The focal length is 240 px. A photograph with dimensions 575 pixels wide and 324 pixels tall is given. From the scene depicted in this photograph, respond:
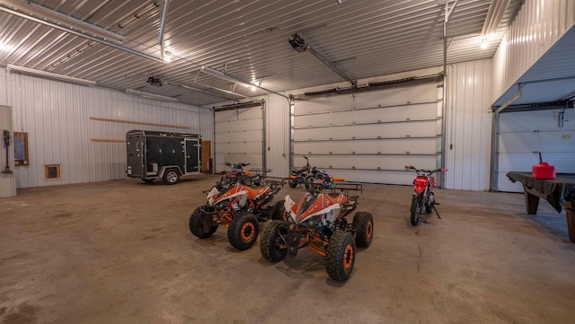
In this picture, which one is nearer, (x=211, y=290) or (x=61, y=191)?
(x=211, y=290)

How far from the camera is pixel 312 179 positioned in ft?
10.2

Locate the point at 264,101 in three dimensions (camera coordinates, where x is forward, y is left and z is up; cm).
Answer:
(1215, 116, 304)

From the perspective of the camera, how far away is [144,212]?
5.20 metres

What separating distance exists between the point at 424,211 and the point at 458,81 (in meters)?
5.43

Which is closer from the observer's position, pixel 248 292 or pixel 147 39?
pixel 248 292

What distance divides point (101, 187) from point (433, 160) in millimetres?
12046

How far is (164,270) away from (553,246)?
16.3 ft

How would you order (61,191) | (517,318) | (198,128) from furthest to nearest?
(198,128) > (61,191) > (517,318)

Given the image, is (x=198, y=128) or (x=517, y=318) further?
(x=198, y=128)

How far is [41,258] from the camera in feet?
9.65

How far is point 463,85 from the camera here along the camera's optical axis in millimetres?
7875

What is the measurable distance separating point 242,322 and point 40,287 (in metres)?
2.09

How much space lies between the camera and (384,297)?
213 cm

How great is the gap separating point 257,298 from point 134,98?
12.6 metres

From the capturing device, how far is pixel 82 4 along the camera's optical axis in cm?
480

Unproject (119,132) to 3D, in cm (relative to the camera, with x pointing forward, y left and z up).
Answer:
(1105, 774, 136)

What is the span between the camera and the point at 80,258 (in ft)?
9.68

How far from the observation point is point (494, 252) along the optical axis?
10.1ft

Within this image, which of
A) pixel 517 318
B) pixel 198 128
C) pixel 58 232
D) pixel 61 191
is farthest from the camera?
pixel 198 128

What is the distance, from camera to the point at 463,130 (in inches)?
312

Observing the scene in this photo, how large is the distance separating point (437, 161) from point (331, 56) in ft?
16.7

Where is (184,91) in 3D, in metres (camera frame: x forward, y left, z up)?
(11.42, 4.88, 3.37)
